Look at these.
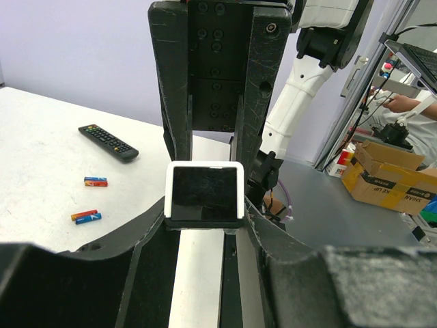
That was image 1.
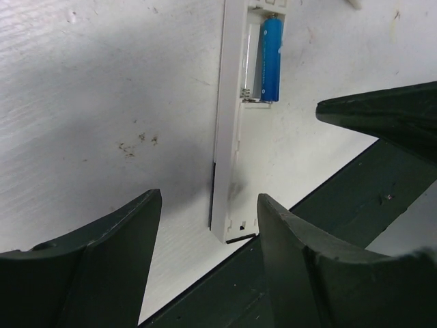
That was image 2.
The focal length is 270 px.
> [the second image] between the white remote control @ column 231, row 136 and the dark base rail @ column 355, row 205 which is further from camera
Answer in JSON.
{"answer": "dark base rail"}
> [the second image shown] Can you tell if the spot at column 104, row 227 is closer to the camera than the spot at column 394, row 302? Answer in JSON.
{"answer": false}
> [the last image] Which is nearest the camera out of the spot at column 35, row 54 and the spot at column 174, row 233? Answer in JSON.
{"answer": "spot at column 35, row 54"}
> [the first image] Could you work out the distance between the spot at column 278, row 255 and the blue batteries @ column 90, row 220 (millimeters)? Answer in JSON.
{"answer_mm": 479}
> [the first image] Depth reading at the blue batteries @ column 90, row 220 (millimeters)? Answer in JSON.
{"answer_mm": 474}
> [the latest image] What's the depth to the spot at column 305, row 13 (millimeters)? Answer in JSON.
{"answer_mm": 177}
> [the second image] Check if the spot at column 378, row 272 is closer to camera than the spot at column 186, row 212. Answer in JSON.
{"answer": true}
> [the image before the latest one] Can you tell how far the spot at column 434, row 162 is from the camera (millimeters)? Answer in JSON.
{"answer_mm": 1379}
